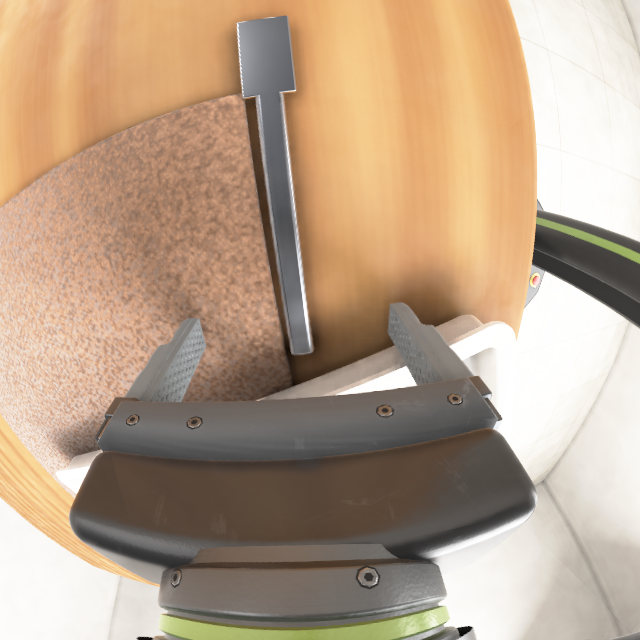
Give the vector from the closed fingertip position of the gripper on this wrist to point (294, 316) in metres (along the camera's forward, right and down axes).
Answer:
(0.006, -0.001, -0.005)

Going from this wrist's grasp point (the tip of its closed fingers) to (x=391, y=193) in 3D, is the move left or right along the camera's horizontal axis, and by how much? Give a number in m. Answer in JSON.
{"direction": "right", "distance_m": 0.055}

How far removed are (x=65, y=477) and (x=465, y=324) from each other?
1.411ft

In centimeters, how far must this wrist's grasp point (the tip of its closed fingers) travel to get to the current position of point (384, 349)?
7.0

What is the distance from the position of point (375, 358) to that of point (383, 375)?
3.1 cm

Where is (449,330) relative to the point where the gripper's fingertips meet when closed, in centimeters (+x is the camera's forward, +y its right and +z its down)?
(0.7, 9.8, 0.4)

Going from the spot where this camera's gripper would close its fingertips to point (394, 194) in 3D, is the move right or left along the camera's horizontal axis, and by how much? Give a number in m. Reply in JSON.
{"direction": "right", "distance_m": 0.057}

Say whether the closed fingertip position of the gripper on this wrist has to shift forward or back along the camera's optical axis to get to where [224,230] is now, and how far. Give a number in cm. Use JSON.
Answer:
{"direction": "back", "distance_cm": 1.9}

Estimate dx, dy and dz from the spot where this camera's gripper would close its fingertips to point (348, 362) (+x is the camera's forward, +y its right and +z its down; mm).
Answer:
(35, 35, 27)

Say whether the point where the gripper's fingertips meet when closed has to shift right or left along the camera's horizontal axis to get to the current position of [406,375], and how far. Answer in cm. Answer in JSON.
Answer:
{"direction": "right", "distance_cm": 6.3}

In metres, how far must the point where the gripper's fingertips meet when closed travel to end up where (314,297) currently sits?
0.023

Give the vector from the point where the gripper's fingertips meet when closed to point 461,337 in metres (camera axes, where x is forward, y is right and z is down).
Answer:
(-0.017, 0.094, 0.007)

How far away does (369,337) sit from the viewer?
19.0cm

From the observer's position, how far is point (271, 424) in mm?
68

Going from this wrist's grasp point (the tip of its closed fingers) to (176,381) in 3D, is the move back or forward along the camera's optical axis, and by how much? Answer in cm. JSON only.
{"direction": "back", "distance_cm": 4.5}

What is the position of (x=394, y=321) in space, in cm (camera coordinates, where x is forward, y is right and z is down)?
(15.5, 4.1, 0.1)

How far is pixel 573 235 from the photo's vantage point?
1.319ft

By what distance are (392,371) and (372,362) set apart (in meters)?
0.030

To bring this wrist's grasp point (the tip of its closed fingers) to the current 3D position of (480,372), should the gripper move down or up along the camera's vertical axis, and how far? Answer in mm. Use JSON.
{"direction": "down", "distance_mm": 37}

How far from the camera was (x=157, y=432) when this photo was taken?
0.063 metres
